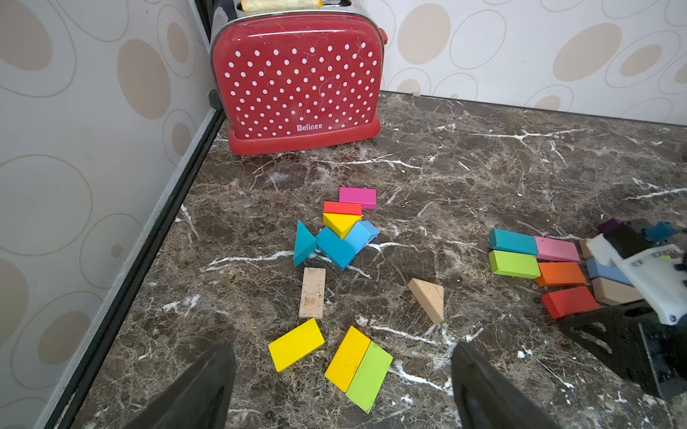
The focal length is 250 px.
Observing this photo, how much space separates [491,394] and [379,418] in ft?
0.851

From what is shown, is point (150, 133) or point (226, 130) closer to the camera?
point (150, 133)

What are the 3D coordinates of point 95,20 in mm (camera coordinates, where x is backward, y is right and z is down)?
(-305, -313, -229)

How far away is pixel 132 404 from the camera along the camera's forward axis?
26.1 cm

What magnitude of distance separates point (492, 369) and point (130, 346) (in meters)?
0.382

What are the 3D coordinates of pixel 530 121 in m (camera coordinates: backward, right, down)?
(-0.549, 0.410, -0.193)

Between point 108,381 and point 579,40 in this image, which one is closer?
point 108,381

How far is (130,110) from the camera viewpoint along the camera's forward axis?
1.200 ft

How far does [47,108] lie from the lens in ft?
0.868

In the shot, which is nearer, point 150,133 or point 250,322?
point 250,322

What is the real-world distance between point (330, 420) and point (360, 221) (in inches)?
9.00

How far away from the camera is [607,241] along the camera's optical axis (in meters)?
0.273

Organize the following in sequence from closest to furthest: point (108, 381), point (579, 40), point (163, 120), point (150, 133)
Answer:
point (108, 381), point (150, 133), point (163, 120), point (579, 40)

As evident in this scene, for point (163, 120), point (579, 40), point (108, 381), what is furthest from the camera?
point (579, 40)

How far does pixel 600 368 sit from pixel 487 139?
38.0cm

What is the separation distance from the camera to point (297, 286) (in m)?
0.337

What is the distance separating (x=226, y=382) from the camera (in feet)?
0.292

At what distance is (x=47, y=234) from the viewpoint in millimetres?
275

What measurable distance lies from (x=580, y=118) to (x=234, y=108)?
2.385 feet

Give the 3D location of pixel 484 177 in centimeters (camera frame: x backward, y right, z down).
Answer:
(-45.6, 25.7, -6.3)

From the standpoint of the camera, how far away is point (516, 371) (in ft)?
0.987

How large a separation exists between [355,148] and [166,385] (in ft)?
1.392

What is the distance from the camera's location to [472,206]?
421mm
